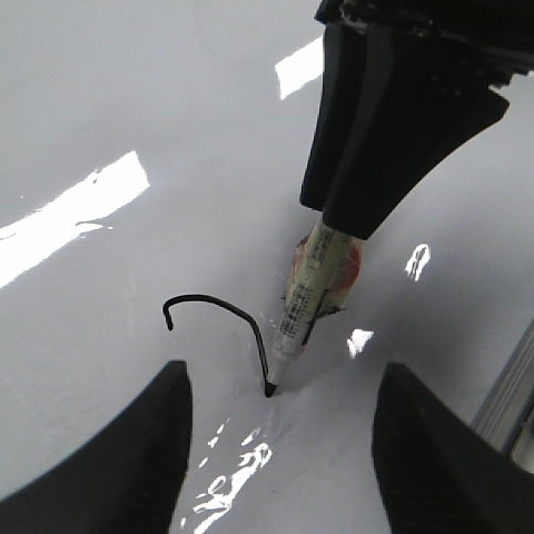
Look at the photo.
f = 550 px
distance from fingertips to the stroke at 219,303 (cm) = 13
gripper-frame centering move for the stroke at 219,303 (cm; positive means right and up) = (-3, -4)
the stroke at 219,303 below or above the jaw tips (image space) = above
